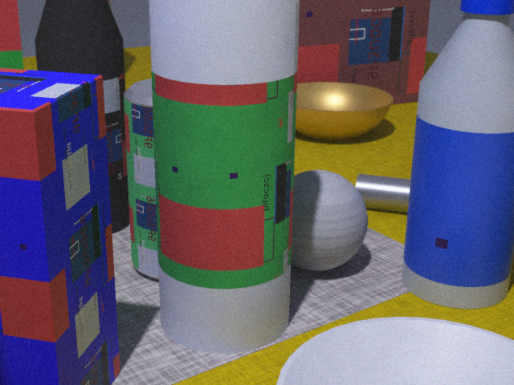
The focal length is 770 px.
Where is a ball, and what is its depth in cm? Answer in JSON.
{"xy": [326, 220], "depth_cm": 48.0}
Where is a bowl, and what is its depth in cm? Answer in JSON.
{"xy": [339, 101], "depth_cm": 85.4}
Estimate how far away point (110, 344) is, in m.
0.388
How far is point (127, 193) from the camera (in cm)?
57.4
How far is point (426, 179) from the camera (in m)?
0.459
